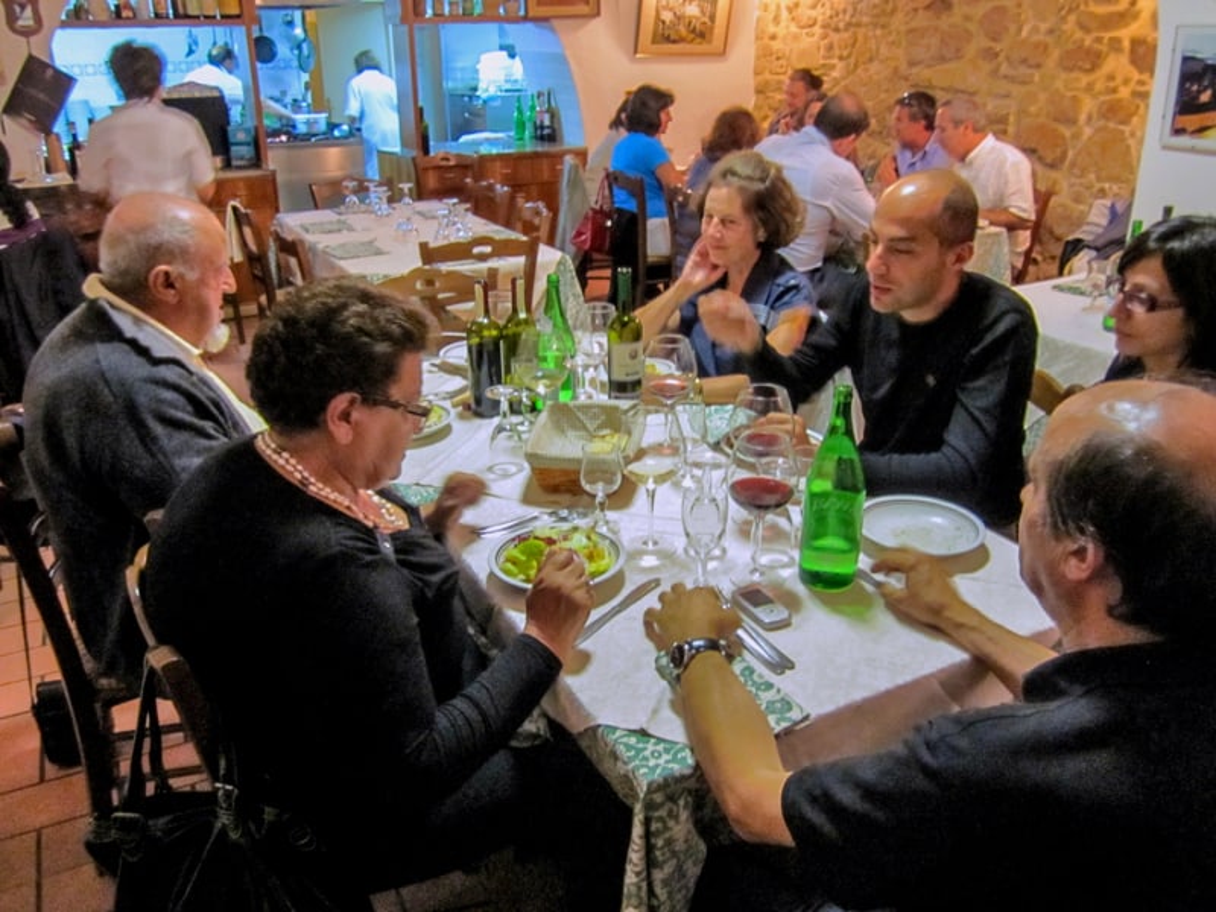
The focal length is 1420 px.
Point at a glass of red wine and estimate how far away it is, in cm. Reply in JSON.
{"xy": [762, 491], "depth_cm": 206.2}
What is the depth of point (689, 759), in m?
1.694
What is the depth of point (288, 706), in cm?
173.6
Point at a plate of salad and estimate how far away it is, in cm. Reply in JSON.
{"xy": [546, 537], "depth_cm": 209.9}
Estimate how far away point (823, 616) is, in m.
1.936
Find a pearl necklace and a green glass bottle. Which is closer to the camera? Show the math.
Pearl necklace: at (327, 493), depth: about 179.8 cm
Green glass bottle: at (833, 503), depth: about 205.0 cm
Depths: 179.8 < 205.0
Closer: pearl necklace
